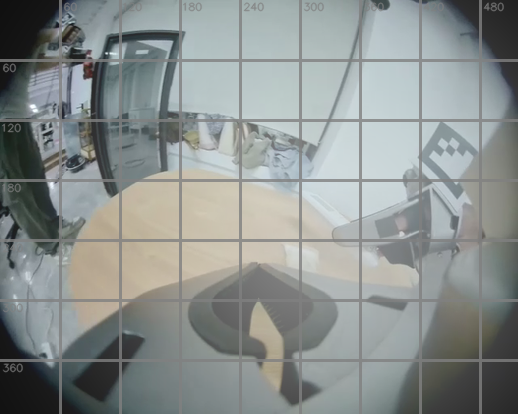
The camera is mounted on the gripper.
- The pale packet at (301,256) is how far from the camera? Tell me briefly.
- Roughly 0.239 metres from the viewpoint.
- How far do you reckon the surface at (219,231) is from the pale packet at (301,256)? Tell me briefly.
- Close to 0.176 metres.
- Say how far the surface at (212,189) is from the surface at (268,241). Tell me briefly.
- About 0.215 metres apart.
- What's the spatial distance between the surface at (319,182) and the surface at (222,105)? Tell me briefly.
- Around 0.923 metres, point to point.
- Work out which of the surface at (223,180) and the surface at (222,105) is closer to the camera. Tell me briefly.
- The surface at (223,180), by the look of it.
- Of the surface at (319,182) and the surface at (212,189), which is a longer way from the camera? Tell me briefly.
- My answer is the surface at (319,182).
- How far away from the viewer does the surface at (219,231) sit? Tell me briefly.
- About 0.236 metres from the camera.
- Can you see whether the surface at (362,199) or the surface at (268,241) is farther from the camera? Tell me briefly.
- My answer is the surface at (362,199).
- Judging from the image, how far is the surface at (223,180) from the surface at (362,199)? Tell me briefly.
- It comes to 1.007 metres.
